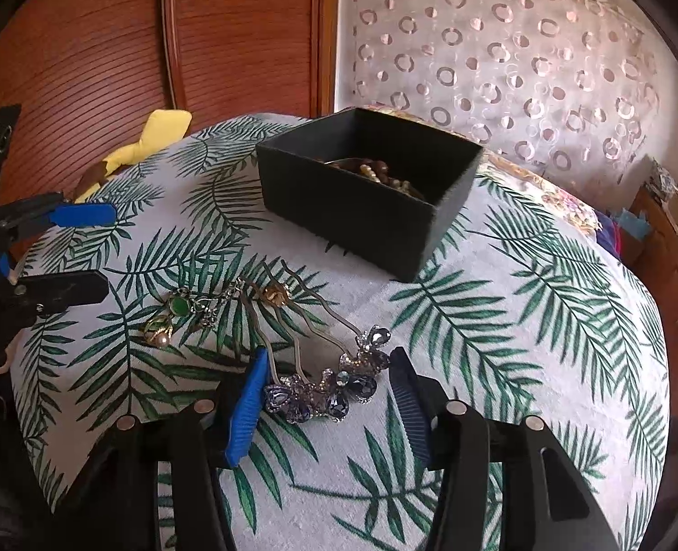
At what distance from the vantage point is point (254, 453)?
97 mm

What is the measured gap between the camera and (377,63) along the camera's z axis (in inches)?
64.31

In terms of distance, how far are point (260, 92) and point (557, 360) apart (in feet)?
3.919

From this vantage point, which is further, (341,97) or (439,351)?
(341,97)

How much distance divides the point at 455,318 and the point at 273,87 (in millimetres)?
1181

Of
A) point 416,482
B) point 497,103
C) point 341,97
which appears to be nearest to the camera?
point 416,482

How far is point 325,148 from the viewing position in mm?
223

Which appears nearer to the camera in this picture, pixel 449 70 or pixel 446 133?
pixel 446 133

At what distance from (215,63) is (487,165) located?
112.1 cm

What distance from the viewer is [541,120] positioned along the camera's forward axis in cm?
123.7

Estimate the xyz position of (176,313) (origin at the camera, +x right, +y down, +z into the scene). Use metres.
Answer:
(-0.093, 0.021, 0.139)

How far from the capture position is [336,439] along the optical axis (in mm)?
104

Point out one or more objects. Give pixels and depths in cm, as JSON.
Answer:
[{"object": "leaf-print cloth", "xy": [511, 341], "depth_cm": 13.7}, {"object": "small gold flower", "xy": [276, 295], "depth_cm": 15.3}, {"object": "black box", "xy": [368, 210], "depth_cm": 14.6}, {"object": "hair comb", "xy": [327, 382], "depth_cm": 11.1}]

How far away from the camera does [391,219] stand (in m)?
0.139

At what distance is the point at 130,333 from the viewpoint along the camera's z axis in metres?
0.130

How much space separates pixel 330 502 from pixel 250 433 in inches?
1.86

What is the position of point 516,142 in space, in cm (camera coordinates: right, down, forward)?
(122.9, -92.2, 145.5)

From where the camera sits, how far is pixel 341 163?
9.05 inches
